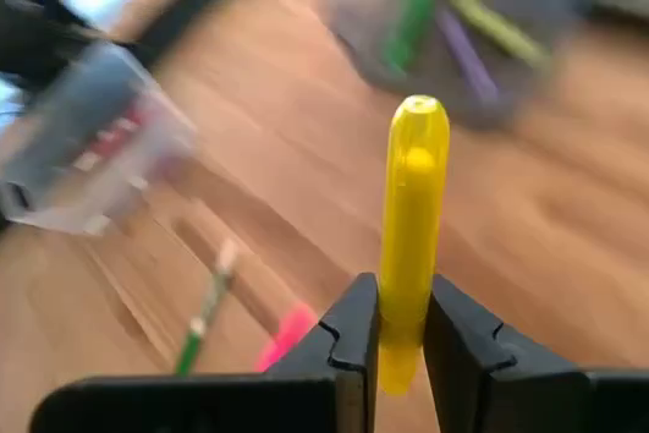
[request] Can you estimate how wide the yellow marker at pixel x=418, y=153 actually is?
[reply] ~0.011 m
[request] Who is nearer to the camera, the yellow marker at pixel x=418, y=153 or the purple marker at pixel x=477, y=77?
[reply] the yellow marker
